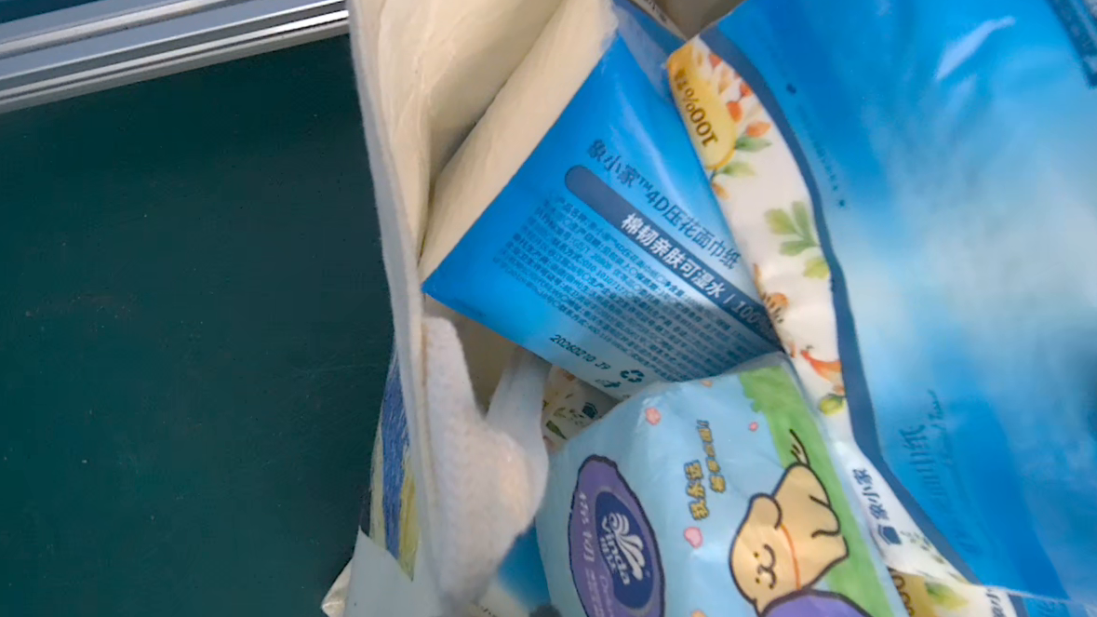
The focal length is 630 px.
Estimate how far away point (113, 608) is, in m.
0.360
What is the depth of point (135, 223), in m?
0.391
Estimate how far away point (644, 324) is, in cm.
15.8
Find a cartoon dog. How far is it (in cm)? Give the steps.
Position in the image: (748, 584)
Endpoints: (732, 573), (828, 497)
Apparent size = √((828 - 732)² + (573 - 497)²) = 122 px
Actual size ≈ 2.6 cm
Distance = focal length × actual size / apparent size = 630 × 2.6 / 122 = 13.4 cm
